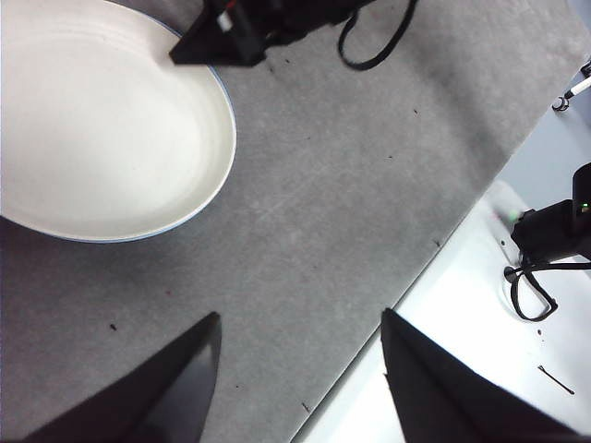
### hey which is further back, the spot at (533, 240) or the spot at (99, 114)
spot at (533, 240)

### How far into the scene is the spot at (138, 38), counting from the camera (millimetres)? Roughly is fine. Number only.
349

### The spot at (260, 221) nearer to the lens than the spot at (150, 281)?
nope

